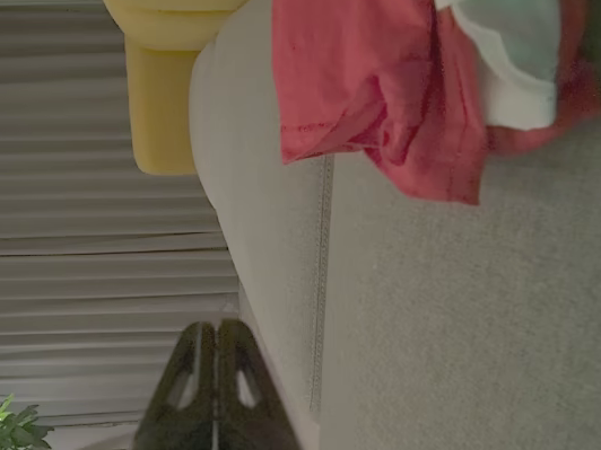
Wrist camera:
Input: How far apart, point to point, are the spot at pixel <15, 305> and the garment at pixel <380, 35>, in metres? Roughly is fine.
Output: I get 4.0 meters.
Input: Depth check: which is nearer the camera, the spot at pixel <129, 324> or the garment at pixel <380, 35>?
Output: It's the garment at pixel <380, 35>.
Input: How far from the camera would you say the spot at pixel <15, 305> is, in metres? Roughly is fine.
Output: I'd estimate 3.6 meters.
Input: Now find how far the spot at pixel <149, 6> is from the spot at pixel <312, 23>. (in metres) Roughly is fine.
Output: Roughly 1.4 meters.
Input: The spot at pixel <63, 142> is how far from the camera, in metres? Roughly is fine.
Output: About 3.5 meters.
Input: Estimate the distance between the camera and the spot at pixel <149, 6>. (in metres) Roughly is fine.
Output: Approximately 1.4 meters.
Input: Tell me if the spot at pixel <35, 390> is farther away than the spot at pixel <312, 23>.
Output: yes
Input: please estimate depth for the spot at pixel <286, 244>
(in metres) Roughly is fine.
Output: Its depth is about 0.7 meters.
